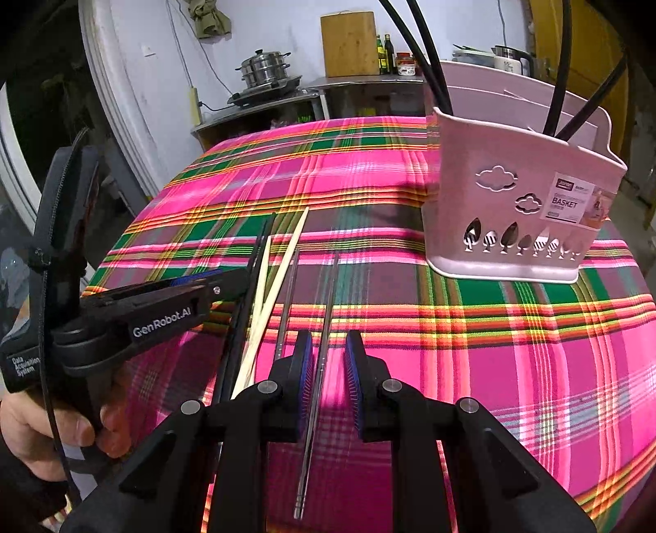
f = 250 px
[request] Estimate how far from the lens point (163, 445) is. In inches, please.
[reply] about 2 in
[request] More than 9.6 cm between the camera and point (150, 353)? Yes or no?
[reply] yes
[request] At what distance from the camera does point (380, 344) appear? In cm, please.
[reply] about 14 cm
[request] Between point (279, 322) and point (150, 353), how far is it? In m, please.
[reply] about 0.12 m
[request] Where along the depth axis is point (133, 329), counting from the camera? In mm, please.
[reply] about 85 mm
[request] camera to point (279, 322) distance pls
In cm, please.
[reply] about 17 cm
